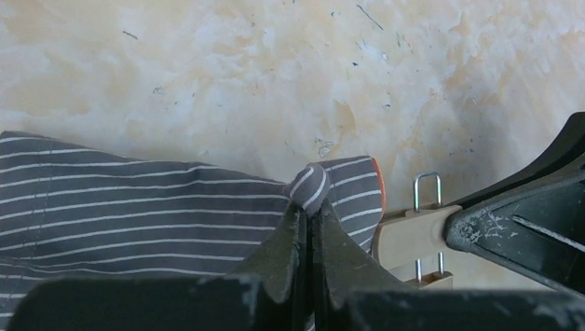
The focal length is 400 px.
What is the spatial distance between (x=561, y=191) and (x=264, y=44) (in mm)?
174

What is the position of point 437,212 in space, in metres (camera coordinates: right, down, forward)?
(0.068, 0.022, 0.187)

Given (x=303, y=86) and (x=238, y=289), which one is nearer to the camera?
(x=238, y=289)

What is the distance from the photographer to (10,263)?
166 mm

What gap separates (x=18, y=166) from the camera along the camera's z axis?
171 mm

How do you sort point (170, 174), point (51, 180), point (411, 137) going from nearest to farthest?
point (51, 180) < point (170, 174) < point (411, 137)

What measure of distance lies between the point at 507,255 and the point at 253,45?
0.174m

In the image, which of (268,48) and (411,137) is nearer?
(268,48)

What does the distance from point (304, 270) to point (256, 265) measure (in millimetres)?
11

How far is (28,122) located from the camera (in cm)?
17.9

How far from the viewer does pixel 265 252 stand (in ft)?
0.310

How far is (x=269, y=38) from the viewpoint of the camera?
234 millimetres

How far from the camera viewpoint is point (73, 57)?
7.49 inches

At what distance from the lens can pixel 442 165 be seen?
0.892ft

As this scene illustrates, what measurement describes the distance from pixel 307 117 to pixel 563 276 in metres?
0.157

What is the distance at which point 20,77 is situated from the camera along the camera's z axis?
18.0 cm

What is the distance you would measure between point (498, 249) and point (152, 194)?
0.167m

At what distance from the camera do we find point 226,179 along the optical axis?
0.203 m

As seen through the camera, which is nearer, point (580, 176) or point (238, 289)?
point (238, 289)

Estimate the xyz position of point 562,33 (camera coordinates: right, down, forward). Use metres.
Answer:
(0.254, -0.124, 0.361)

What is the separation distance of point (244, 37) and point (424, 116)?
132mm

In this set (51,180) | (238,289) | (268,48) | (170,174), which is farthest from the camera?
(268,48)

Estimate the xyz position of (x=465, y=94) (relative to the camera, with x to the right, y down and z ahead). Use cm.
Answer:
(12.9, -5.3, 29.2)
